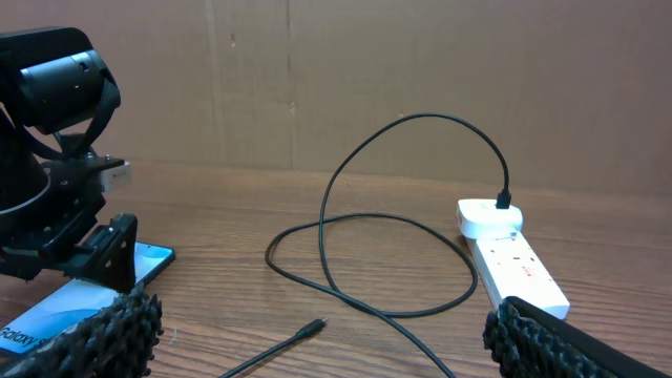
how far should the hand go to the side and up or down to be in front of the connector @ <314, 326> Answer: 1.8 centimetres to the left, 17.0 centimetres down
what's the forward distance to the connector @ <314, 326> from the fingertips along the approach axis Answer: 15.6 centimetres
